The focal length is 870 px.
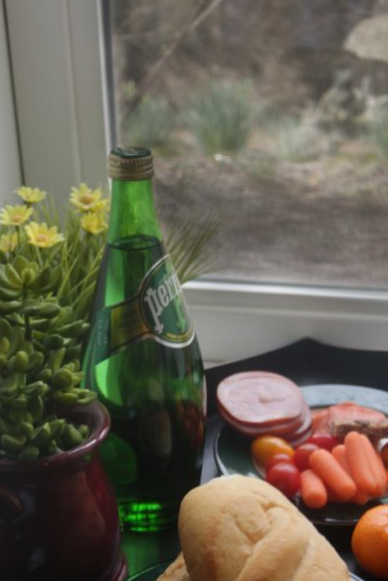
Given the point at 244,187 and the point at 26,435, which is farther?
the point at 244,187

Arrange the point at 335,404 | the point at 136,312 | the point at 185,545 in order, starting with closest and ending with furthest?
the point at 185,545 < the point at 136,312 < the point at 335,404

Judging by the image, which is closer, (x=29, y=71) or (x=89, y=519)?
(x=89, y=519)

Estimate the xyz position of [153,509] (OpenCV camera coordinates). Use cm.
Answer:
(-4, 22, 85)

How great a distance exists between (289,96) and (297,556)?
2.15ft

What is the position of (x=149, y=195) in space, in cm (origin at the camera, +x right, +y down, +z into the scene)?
(-4, -9, 83)

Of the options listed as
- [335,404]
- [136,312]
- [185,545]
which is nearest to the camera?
[185,545]

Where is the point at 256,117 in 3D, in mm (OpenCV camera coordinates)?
(78, -215, 1110)

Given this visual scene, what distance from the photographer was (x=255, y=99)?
1.10 meters

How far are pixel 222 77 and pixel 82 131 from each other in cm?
19

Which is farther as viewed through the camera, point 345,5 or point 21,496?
point 345,5

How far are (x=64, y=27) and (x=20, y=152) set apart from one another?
0.17 m

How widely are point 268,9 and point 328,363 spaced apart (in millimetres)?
443

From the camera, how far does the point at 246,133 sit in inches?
44.2

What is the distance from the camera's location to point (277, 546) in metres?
0.60

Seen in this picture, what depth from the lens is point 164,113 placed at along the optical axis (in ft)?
3.72

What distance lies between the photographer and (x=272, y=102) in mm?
1102

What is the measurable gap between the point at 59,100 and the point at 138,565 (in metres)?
0.59

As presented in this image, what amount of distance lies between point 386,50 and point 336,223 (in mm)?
222

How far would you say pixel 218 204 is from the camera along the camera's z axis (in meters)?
1.16

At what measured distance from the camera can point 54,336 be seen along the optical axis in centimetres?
69

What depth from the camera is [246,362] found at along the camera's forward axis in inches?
42.8

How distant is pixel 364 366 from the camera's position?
3.60 feet
